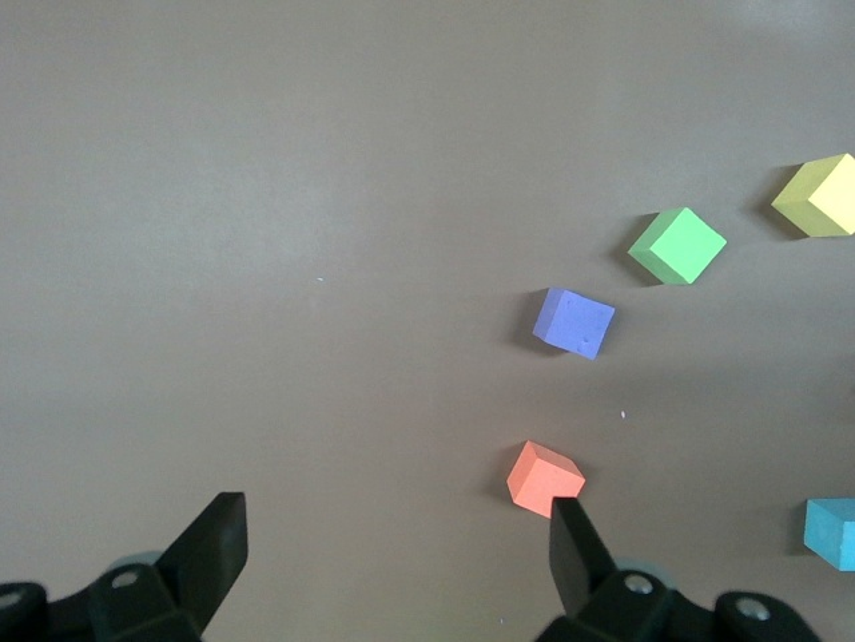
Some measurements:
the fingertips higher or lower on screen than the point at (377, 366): lower
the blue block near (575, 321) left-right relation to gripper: right
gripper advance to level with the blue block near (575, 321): 39.8 cm
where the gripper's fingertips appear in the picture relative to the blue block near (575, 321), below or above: below
